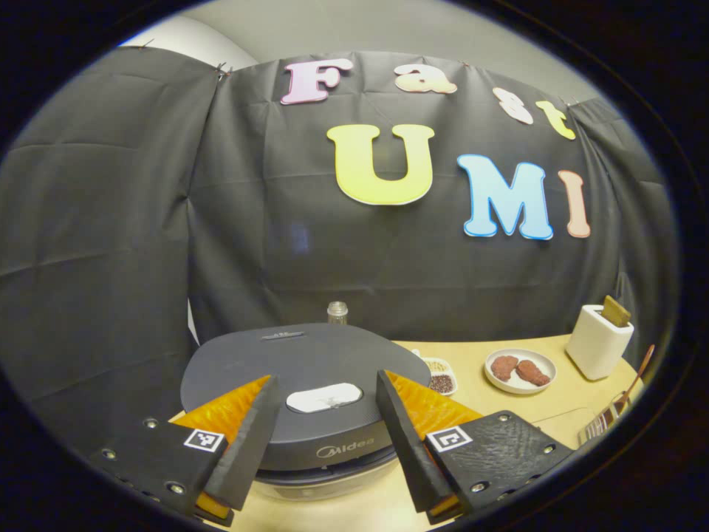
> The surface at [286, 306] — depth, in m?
0.747
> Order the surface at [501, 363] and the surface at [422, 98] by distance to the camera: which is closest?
surface at [501, 363]
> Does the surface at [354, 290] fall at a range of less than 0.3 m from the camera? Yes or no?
No.
